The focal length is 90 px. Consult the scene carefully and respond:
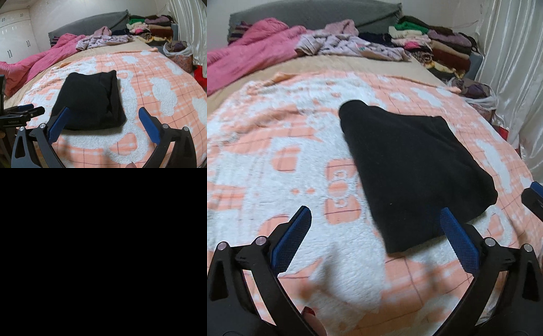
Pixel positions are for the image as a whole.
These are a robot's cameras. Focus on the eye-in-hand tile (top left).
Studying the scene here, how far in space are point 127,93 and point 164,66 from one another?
26.9 centimetres

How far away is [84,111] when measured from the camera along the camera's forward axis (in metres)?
0.192

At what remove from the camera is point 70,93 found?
24.6 cm

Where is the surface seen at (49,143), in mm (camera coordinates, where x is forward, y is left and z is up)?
(44, 42, -46)

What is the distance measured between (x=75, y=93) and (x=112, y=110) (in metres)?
0.122

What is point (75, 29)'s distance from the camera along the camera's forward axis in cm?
172.4

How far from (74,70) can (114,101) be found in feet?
1.265

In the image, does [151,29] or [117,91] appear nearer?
[117,91]

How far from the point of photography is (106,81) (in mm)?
264

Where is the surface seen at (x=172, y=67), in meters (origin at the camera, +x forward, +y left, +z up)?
(0.331, -0.358, 0.086)

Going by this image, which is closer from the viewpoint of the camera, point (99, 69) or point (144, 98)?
point (144, 98)

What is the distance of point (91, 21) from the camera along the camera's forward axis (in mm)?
1624

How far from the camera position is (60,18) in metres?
1.638

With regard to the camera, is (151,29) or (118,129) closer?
(118,129)

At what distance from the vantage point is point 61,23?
173.1cm

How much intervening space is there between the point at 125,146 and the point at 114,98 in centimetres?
12.1

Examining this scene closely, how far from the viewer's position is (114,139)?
0.541ft
